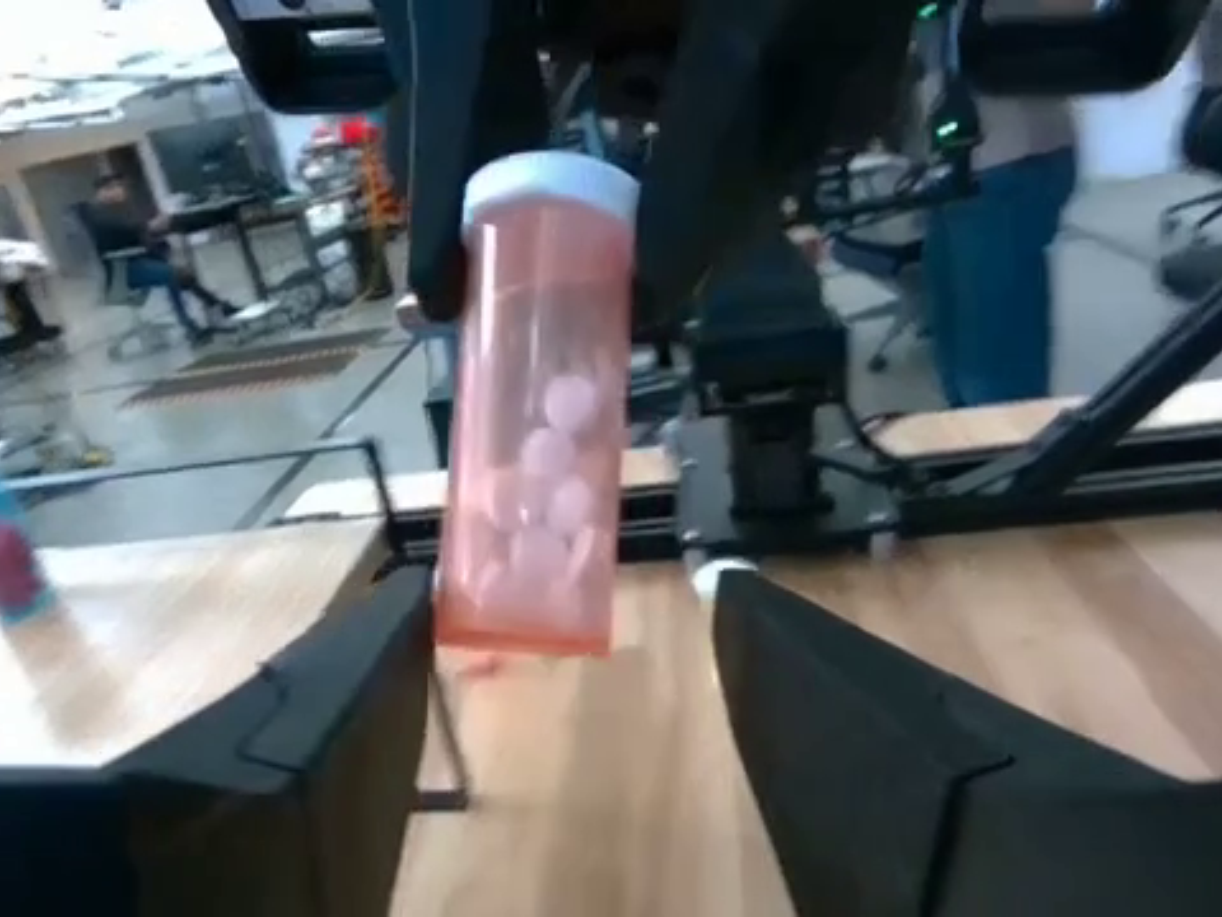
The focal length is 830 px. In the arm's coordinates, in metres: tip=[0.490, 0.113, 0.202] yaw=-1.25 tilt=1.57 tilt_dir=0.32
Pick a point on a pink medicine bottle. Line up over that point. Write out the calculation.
Pink medicine bottle: pixel (523, 485)
Spot straight below the gripper: (590, 609)
Offset right in the picture ≈ -0.005 m
Offset up in the picture ≈ 0.002 m
Picture right, in the arm's axes = (cos(yaw), sin(yaw)) = (cos(-1.25), sin(-1.25)) = (0.315, -0.949)
Picture up, in the arm's axes = (-sin(yaw), cos(yaw)) = (0.949, 0.315)
Move = offset right * picture right + offset up * picture up = -0.005 * (0.315, -0.949) + 0.002 * (0.949, 0.315) = (0.000, 0.005) m
Goal = tip + move = (0.490, 0.113) + (0.000, 0.005) = (0.490, 0.118) m
Distance to move = sqrt(0.000^2 + 0.005^2) = 0.005 m
Lined up to begin with (within 0.02 m)? 0.005 < 0.02, so yes
